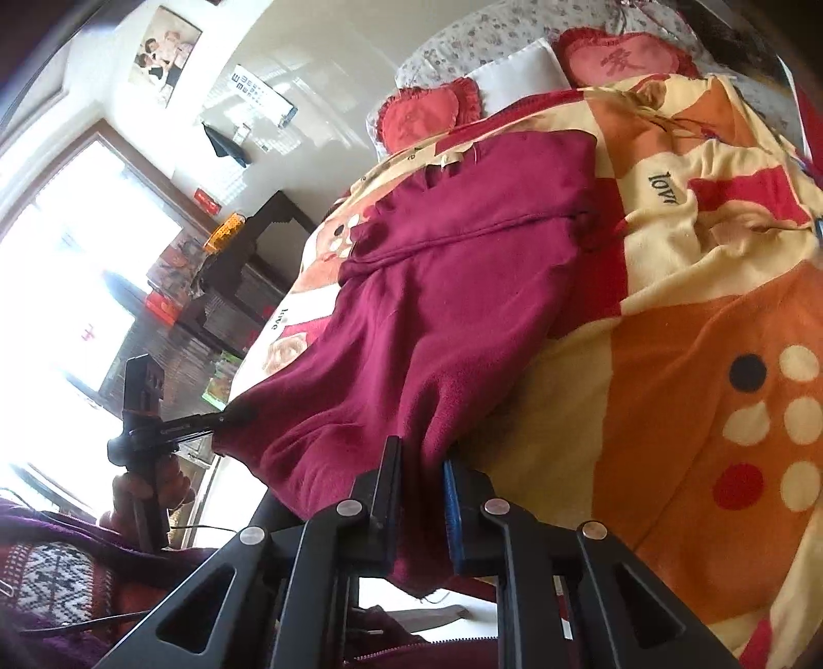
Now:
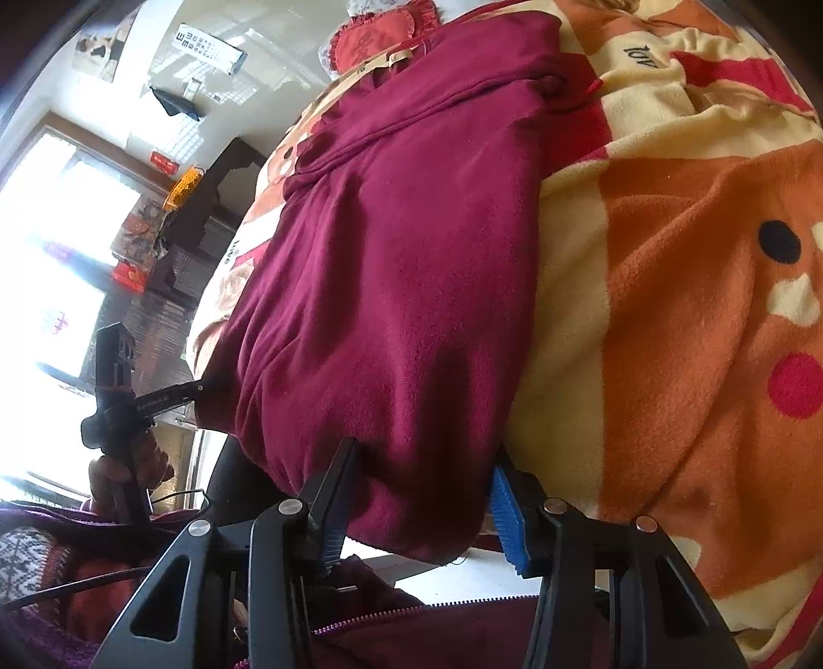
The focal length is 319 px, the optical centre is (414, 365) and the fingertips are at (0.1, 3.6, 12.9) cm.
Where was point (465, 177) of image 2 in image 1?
[508, 313]
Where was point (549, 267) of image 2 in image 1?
[563, 407]
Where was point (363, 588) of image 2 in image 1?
[387, 633]
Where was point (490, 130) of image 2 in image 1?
[532, 270]
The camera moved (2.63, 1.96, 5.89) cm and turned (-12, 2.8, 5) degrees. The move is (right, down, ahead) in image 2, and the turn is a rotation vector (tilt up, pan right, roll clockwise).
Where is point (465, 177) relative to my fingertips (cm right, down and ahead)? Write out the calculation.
Same point in image 1: (508, 313)
Lens distortion: too large to triangulate
Depth ≈ 15.5 cm
Right of the camera ≈ 2.9 cm
Down from the camera ≈ -10.6 cm
Offset = (right, down, depth) − fingertips = (2.9, -10.6, 15.5) − (0.1, 3.6, 12.9) = (2.8, -14.2, 2.6) cm
If I closed now, would that point be between the fingertips? no
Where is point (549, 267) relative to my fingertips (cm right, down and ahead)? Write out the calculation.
Same point in image 1: (563, 407)
Lens distortion: too large to triangulate
Depth ≈ 11.2 cm
Right of the camera ≈ 5.3 cm
Down from the camera ≈ -3.8 cm
Offset = (right, down, depth) − fingertips = (5.3, -3.8, 11.2) − (0.1, 3.6, 12.9) = (5.2, -7.4, -1.7) cm
If I closed now, would that point be between the fingertips? no
